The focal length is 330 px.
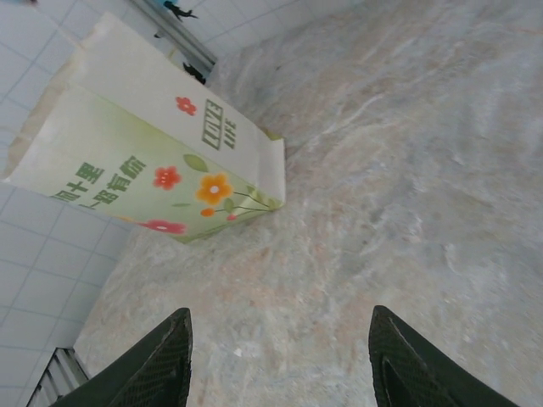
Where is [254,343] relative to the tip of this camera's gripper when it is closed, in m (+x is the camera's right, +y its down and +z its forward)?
(-0.024, 0.119, 0.269)

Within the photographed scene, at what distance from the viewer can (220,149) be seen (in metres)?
0.371

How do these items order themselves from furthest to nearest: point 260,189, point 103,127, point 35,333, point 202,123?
point 35,333 → point 260,189 → point 202,123 → point 103,127

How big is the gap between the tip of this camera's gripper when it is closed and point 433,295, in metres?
0.220

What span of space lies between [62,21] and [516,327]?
0.833 m

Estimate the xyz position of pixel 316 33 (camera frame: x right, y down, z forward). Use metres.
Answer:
(0.071, -0.293, 0.567)

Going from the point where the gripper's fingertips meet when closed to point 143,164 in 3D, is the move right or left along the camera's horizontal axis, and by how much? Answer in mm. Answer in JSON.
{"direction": "left", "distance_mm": 130}

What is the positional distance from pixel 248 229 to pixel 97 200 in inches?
7.50

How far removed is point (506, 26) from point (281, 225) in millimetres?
319

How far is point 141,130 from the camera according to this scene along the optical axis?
0.310 metres

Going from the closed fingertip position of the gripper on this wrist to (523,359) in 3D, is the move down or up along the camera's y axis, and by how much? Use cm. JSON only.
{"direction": "down", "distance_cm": 6.8}

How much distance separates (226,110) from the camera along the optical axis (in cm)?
40.9

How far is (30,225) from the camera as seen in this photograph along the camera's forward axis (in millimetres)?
629

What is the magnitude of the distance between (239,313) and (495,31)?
0.414 meters

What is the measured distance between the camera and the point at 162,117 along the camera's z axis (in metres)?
0.314

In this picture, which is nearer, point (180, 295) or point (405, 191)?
point (405, 191)

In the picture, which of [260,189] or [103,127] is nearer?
[103,127]

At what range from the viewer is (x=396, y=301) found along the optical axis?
28.6 cm

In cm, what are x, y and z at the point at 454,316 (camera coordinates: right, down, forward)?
(13.8, 8.7, 25.3)

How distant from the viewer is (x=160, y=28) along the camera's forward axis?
758 mm

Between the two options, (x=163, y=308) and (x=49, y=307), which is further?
(x=49, y=307)

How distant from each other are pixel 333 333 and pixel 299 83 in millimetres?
382

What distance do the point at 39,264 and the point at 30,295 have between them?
0.203 feet

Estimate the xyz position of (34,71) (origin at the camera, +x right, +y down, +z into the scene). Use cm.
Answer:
(-44.8, -24.7, 61.2)

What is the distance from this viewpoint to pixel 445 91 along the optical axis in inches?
13.62

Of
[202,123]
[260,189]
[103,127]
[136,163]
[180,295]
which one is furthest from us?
[180,295]

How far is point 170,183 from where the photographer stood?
349 millimetres
